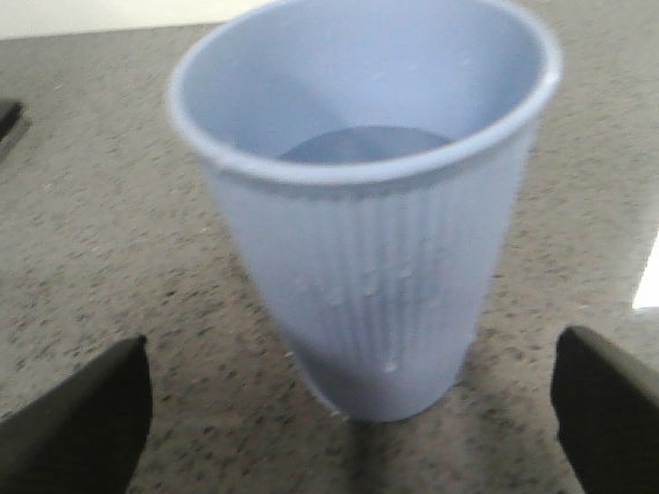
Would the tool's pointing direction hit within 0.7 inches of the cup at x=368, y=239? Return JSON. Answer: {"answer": false}
